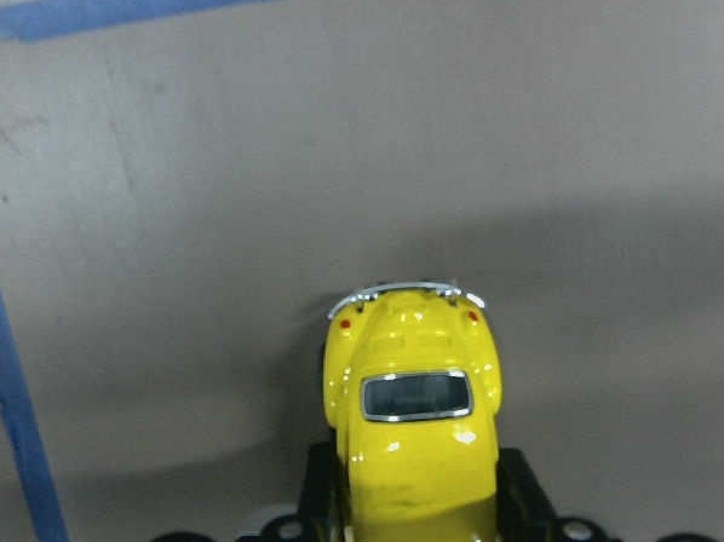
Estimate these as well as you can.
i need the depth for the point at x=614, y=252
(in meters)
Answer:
0.159
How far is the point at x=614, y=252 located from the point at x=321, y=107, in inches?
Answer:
3.6
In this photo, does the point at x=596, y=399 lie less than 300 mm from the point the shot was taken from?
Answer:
Yes.
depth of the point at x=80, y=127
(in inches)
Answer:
6.2
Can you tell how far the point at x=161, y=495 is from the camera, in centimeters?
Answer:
17.7
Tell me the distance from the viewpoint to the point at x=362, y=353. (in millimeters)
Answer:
135
